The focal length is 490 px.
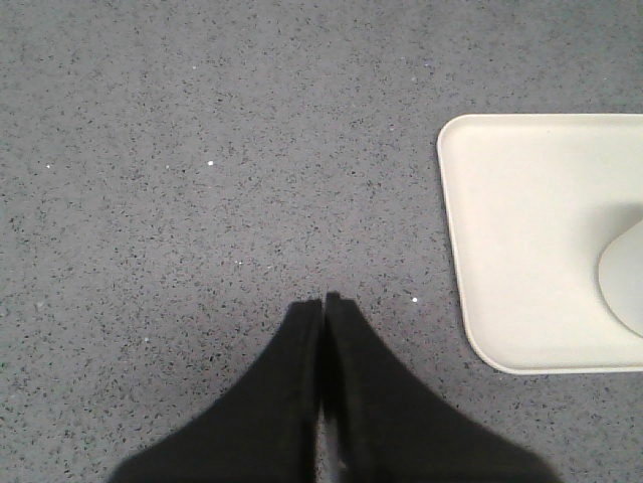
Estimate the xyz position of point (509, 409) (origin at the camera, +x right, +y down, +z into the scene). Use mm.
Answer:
(130, 132, 345)

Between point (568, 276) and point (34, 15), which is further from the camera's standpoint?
point (34, 15)

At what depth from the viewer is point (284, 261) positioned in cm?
38.7

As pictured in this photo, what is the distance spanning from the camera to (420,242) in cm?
39.7

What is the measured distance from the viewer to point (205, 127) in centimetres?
43.9

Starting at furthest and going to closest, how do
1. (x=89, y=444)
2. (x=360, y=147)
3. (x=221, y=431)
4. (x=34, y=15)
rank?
(x=34, y=15) > (x=360, y=147) > (x=89, y=444) > (x=221, y=431)

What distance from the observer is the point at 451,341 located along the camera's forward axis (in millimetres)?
363

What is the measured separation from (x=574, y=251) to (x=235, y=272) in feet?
0.883

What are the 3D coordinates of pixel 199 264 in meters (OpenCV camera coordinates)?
(-0.095, 0.035, 0.382)

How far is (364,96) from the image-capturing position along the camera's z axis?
46.1 cm

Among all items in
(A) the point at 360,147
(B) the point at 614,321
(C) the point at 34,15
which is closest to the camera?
(B) the point at 614,321

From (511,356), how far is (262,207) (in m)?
0.220

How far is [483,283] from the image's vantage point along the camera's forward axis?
382 millimetres

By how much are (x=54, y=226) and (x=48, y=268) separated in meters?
0.035

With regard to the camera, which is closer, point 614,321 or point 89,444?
point 89,444

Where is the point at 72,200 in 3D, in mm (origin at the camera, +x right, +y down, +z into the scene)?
(-201, -15, 401)

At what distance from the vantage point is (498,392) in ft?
1.145

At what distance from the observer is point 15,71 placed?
45.7 cm

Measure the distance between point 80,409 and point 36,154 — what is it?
21.6 cm

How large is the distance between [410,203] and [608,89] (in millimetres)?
235

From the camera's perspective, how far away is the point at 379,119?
17.70 inches

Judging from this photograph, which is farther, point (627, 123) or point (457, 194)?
point (627, 123)

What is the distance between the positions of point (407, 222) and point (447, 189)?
4.3cm
